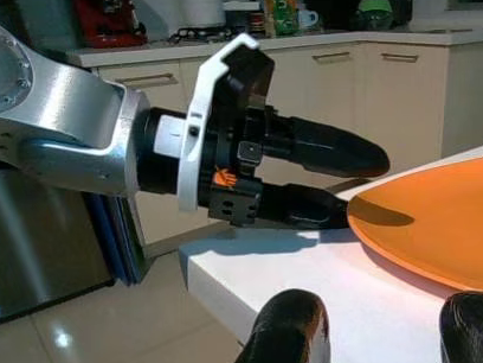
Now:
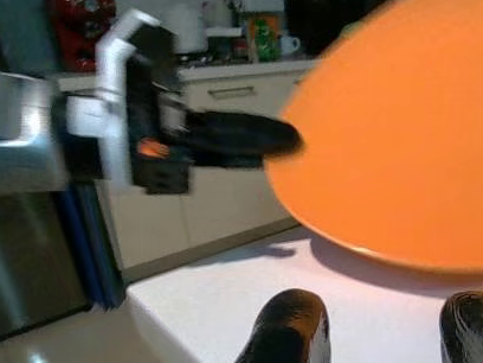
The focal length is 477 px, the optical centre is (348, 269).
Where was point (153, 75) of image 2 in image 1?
moved
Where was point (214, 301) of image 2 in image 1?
[248, 265]
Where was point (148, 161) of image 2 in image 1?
moved
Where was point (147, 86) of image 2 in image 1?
moved
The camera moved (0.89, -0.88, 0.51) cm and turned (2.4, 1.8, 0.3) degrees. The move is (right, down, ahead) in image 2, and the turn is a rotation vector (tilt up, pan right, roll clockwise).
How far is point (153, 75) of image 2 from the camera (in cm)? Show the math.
In image 1: it moved, so can't triangulate
Estimated depth ≈ 25.3 cm
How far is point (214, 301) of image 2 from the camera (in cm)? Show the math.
In image 1: (248, 265)
Lens distortion: small
With the camera's turn undone = (248, 265) rotated by (-2.4, -1.8, -0.3) degrees = (232, 286)
Shift in x = 232 - 214 = 18 px
Pixels from centre = 232 - 348 = -116 px
Depth = (focal length × move right - pixels from centre × move ahead) / shift = (477 × 0.89 - (-116) × 0.51) / 18 = (424.53 - (-59.16)) / 18 = 483.69 / 18 = 26.9 cm
